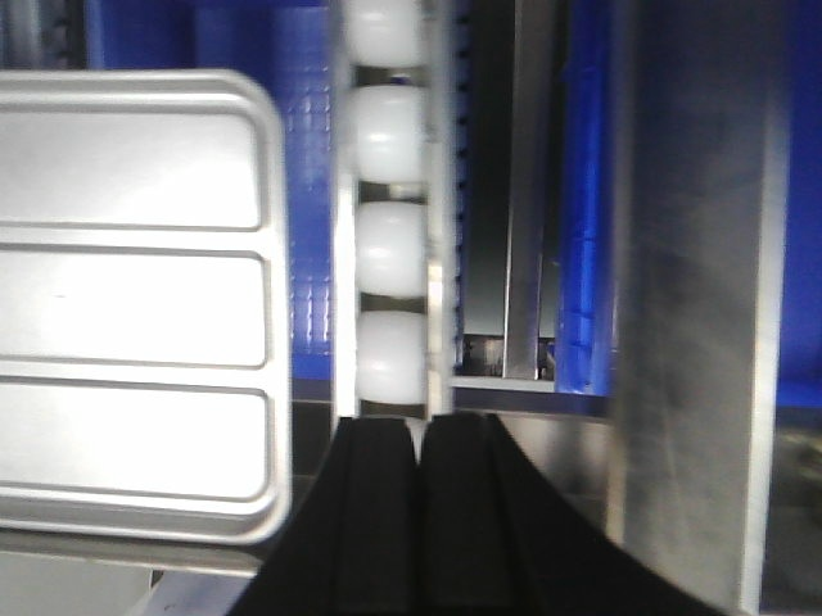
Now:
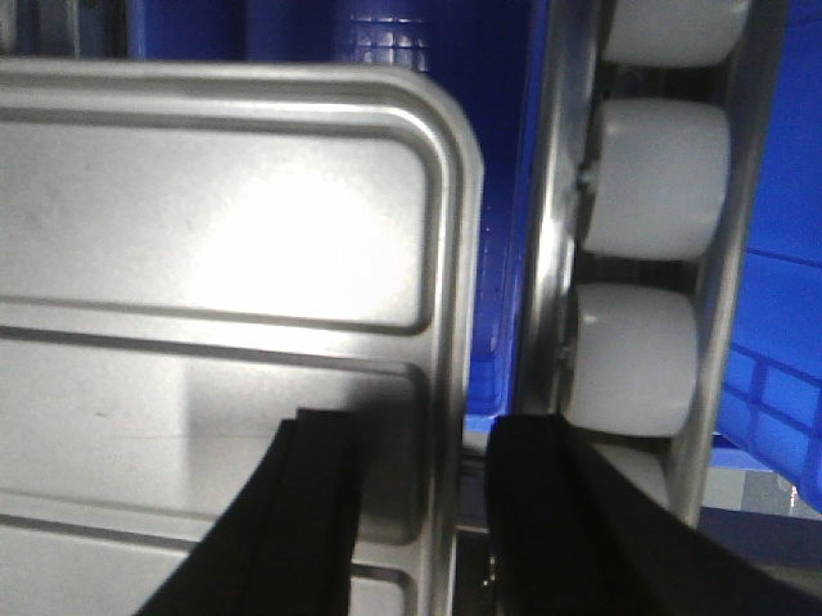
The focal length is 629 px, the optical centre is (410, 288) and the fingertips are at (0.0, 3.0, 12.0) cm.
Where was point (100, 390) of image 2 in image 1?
[60, 280]
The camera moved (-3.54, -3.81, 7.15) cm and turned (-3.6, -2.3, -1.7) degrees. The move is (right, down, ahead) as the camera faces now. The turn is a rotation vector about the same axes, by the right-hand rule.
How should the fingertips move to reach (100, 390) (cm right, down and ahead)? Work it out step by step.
Same point in image 1: (60, 280)
Lens distortion: small
With the camera's turn undone = (60, 280) rotated by (3.6, 2.3, 1.7) degrees = (92, 231)
Parallax in y = 231 - 390 = -159 px
Pixels from centre = 231 - 288 = -57 px
Depth = (focal length * move down - pixels from centre * move ahead) / parallax = (629 * (-3.81) - (-57) * 7.15) / (-159) = (-2396.49 - (-407.55)) / (-159) = -1988.94 / (-159) = 12.5 cm
Right of the camera = (x - centre x) * depth / focal length = (100 - 410) * 12.5 / 629 = -6.2 cm
Down from the camera = (y - centre y) * depth / focal length = (390 - 288) * 12.5 / 629 = 2.0 cm
From the fingertips = (right, down, depth) - fingertips = (-6.2, 2.0, 12.5) - (0.0, 3.0, 12.0) = (-6.2, -1.0, 0.5) cm
Would closing now pinch that exact spot? no
